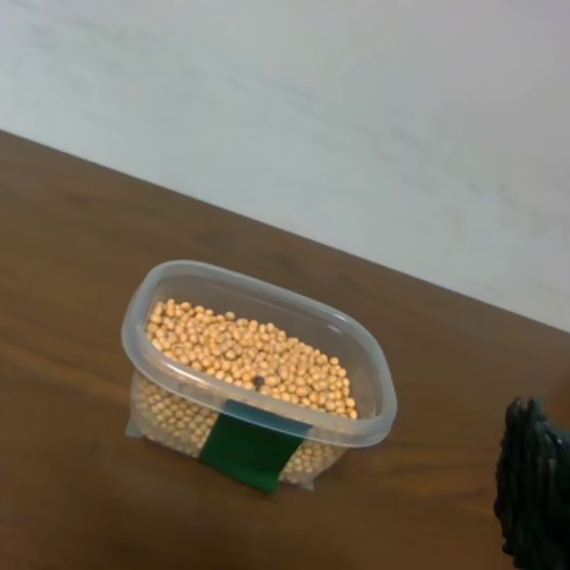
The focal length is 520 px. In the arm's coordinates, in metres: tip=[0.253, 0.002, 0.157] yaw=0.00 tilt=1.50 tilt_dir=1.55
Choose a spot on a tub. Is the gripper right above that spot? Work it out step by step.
Tub: pixel (255, 428)
Going straight down, the gripper lands: below the image
Gap right in the image ~ 0.048 m
Gap up in the image ~ 0.135 m
Image right, in the arm's axes = (cos(yaw), sin(yaw)) = (cos(0.00), sin(0.00)) = (1.000, 0.000)
Image up, in the arm's axes = (-sin(yaw), cos(yaw)) = (0.000, 1.000)
Move = gap right * image right + gap up * image up = 0.048 * (1.000, 0.000) + 0.135 * (0.000, 1.000) = (0.048, 0.135) m
New position = tip + move = (0.253, 0.002) + (0.048, 0.135) = (0.301, 0.137) m
Distance to move = sqrt(0.048**2 + 0.135**2) = 0.143 m
Lined up (within 0.02 m)? 0.143 >= 0.02, so no
